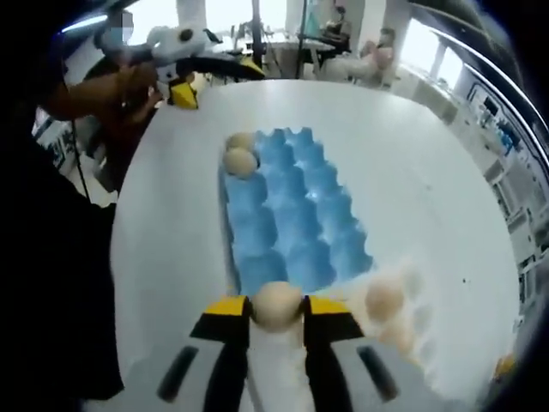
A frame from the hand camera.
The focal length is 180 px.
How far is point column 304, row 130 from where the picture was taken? It's 27.9cm away.
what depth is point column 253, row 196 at Maybe 21.1cm.
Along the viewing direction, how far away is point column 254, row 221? 19.6cm or so.
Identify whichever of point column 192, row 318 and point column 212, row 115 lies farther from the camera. Point column 212, row 115, it's more distant.
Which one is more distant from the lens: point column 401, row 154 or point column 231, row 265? That's point column 401, row 154.
